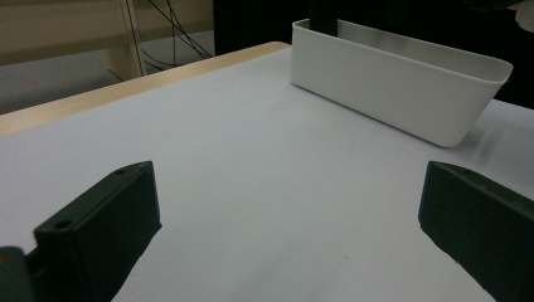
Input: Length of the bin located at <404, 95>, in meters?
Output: 0.257
